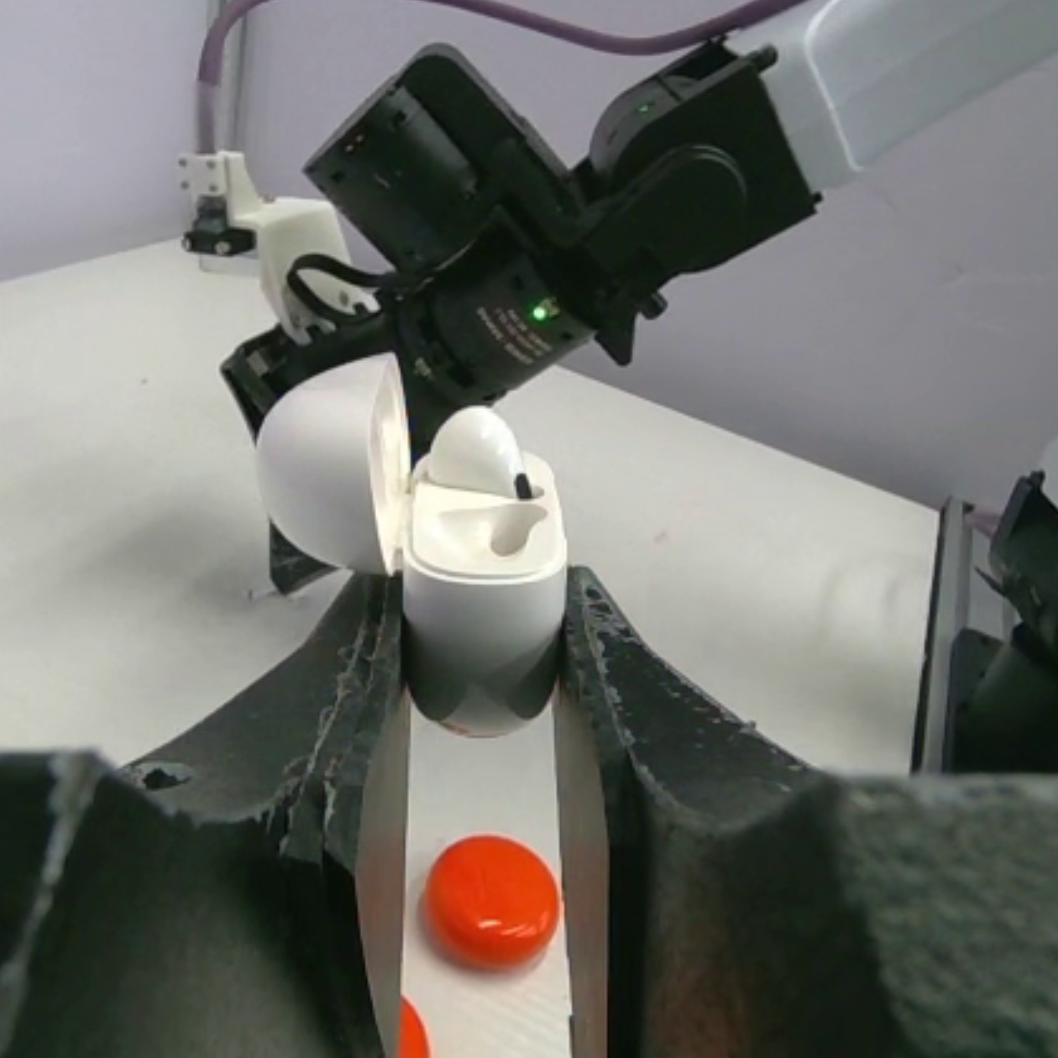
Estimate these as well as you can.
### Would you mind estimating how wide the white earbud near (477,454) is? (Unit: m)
0.012 m

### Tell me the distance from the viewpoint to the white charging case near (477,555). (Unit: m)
0.119 m

